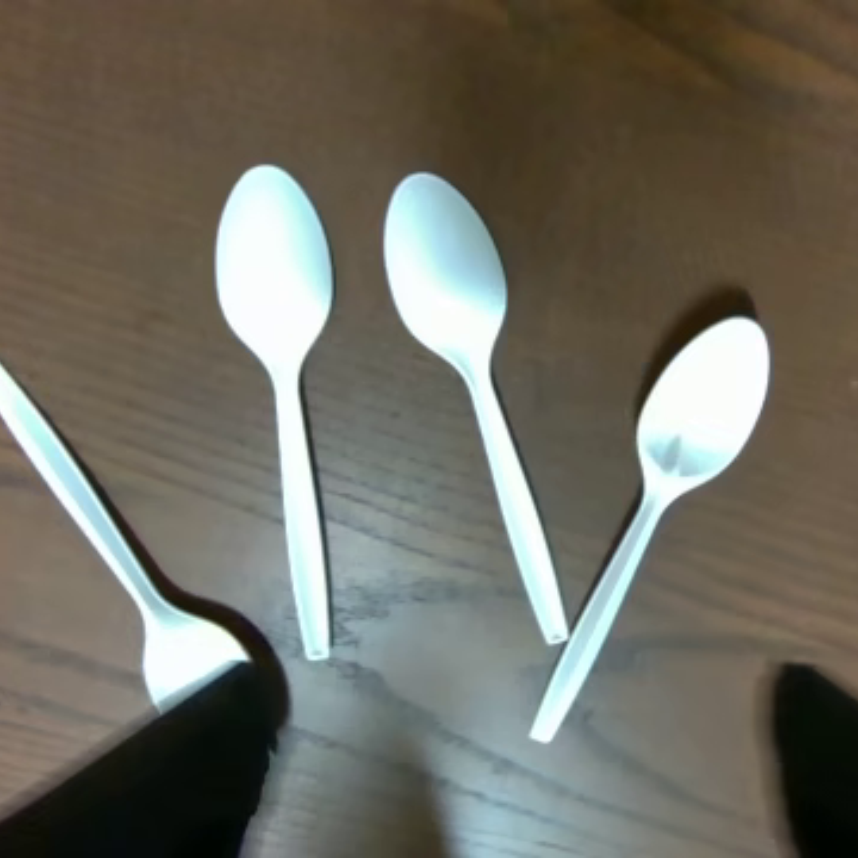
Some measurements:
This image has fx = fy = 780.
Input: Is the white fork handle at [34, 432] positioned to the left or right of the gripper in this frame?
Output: Left
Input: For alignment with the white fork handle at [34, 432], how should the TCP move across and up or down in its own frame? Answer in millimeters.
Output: Left: 160 millimeters, down: 42 millimeters
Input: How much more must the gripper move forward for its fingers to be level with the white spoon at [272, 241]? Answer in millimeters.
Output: 181 millimeters
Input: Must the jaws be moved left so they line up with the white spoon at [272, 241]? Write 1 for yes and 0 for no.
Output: 1
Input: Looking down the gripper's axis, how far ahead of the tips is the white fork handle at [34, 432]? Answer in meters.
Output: 0.160 meters
